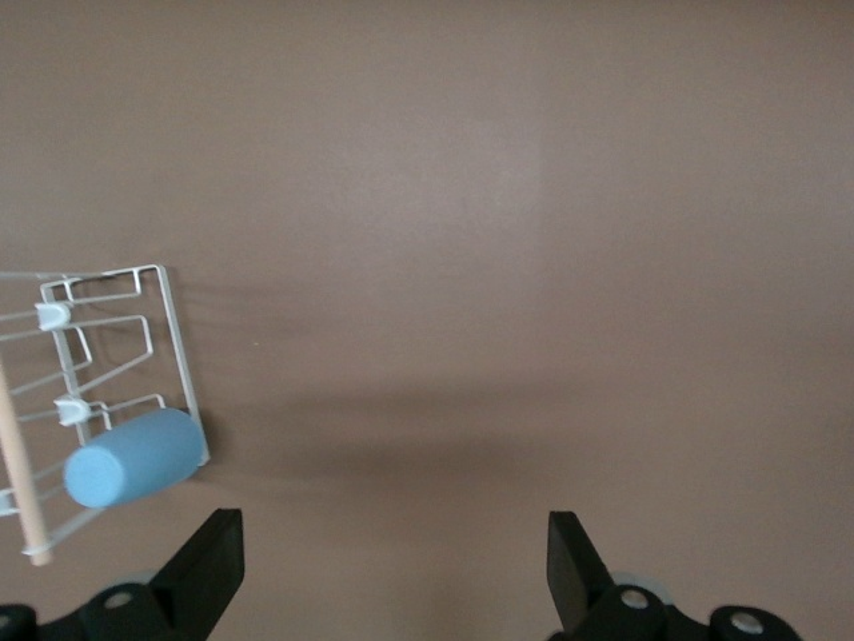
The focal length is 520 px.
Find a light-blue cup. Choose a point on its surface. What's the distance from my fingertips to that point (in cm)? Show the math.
Where the fingertips would meet: pixel (398, 521), depth ~ 16.4 cm
Light-blue cup: pixel (150, 453), depth ~ 46.1 cm
Forward = object depth - fingertip depth = 46.1 - 16.4 = 29.7 cm
Right of the fingertips ~ -24.2 cm
Down from the fingertips ~ 5.2 cm
Distance = sqrt(forward**2 + right**2 + down**2) = sqrt(29.7**2 + (-24.2)**2 + 5.2**2) = 38.7 cm
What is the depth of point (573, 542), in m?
0.129
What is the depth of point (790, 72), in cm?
53.2
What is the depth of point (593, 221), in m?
0.553
